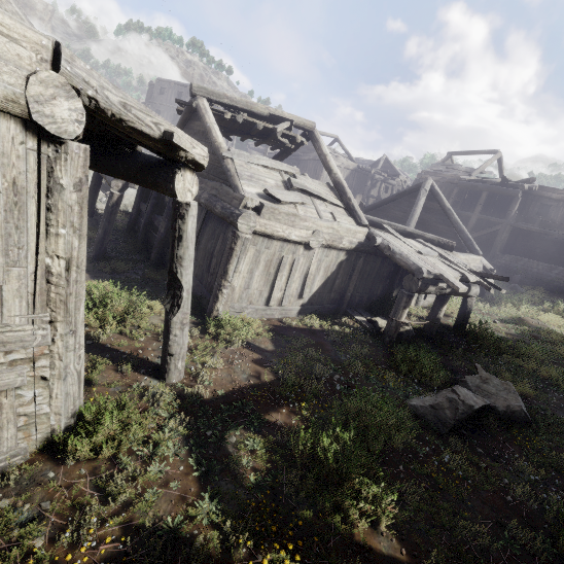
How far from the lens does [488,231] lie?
26.0 metres

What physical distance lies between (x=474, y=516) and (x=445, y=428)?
1.87m

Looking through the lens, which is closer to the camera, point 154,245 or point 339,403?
point 339,403

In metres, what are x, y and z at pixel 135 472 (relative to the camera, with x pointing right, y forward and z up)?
(-1.92, 4.31, -2.48)

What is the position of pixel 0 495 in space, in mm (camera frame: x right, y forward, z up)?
(-3194, 3713, -2410)

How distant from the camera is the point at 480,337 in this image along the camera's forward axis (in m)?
12.8

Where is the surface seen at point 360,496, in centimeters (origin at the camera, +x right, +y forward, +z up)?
(107, 462, -292)

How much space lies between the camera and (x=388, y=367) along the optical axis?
29.6 feet

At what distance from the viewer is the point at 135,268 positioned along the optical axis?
37.5 ft

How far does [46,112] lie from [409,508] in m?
6.77

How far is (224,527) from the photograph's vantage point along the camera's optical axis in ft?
13.0

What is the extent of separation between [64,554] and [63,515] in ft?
1.42

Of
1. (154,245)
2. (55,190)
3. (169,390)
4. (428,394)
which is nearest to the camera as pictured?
(55,190)

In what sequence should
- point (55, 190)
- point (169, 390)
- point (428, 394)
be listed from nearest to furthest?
point (55, 190) < point (169, 390) < point (428, 394)

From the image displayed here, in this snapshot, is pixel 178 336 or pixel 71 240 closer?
pixel 71 240

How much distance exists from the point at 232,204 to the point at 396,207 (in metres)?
15.0

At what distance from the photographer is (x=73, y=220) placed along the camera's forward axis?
3.71m

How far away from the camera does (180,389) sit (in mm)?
6139

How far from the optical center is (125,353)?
6.72 metres

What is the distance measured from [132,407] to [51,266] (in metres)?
2.59

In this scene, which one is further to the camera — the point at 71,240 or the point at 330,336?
the point at 330,336

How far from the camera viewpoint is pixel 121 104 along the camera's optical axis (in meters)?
3.78

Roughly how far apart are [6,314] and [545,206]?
127ft
